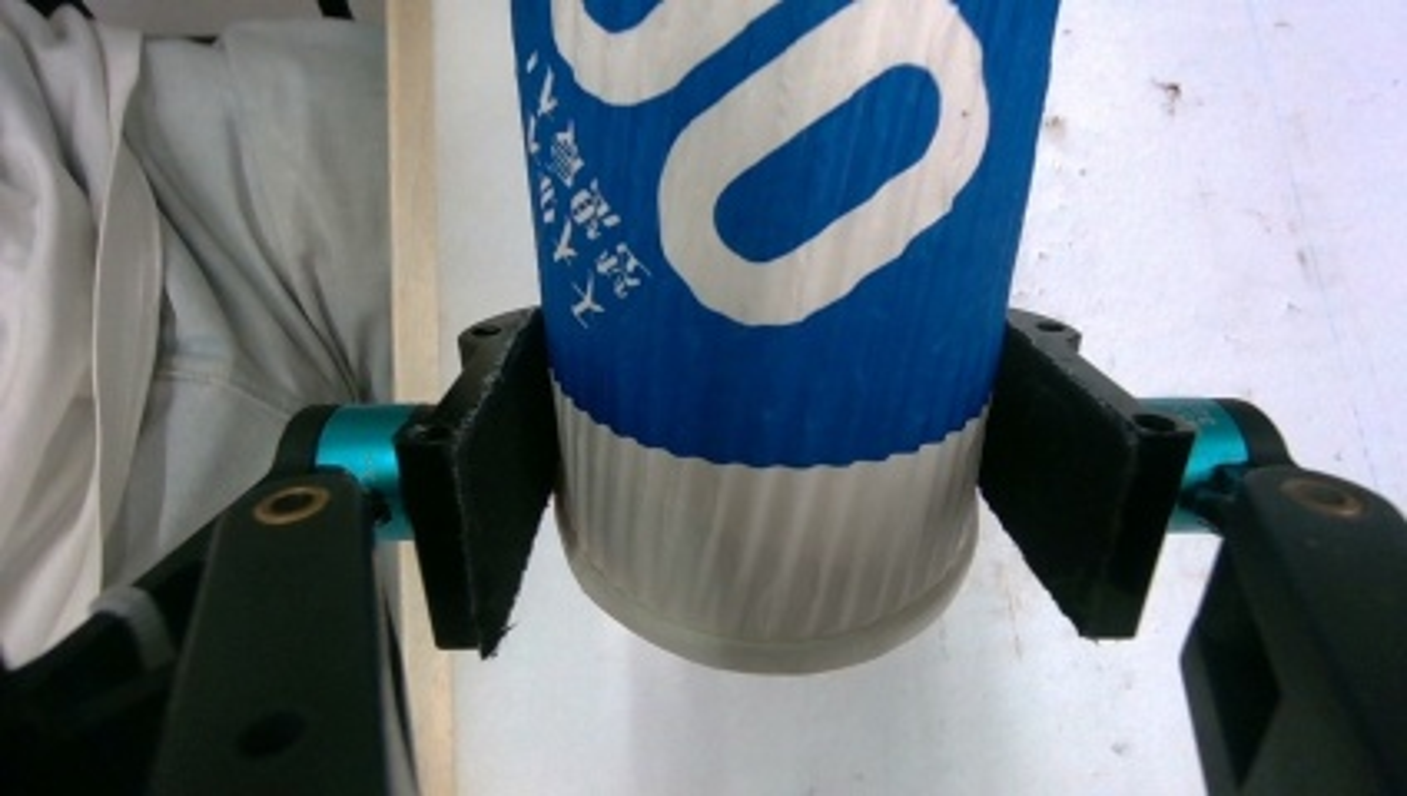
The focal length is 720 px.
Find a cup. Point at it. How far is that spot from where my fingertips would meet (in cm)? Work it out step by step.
Where the fingertips would meet: at (760, 439), depth ≈ 11.2 cm
Cup: at (778, 147), depth ≈ 6.5 cm
Forward = object depth − fingertip depth = 6.5 − 11.2 = -4.7 cm
Right of the fingertips ≈ -0.2 cm
Down from the fingertips ≈ -2.9 cm
Straight-line distance = √(forward² + right² + down²) = √((-4.7)² + (-0.2)² + (-2.9)²) = 5.5 cm
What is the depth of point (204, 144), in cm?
31.2
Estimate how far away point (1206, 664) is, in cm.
7.0
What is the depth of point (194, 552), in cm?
6.8
